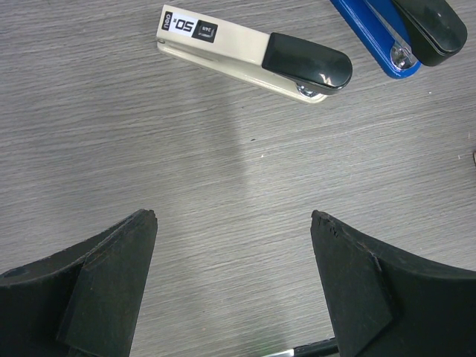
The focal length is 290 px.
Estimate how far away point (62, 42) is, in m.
0.232
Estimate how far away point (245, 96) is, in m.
0.258
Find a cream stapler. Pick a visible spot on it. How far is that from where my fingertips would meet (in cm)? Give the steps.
Where the fingertips would meet: pixel (232, 215), depth ≈ 14.9 cm
Cream stapler: pixel (301, 70), depth ≈ 20.3 cm
Forward = object depth − fingertip depth = 20.3 − 14.9 = 5.4 cm
Right of the fingertips ≈ 4.7 cm
Down from the fingertips ≈ -9.5 cm
Distance = √(forward² + right² + down²) = √(5.4² + 4.7² + (-9.5)²) = 11.9 cm
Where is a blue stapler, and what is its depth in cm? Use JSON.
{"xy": [407, 33], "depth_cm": 21.7}
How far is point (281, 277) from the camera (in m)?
0.298
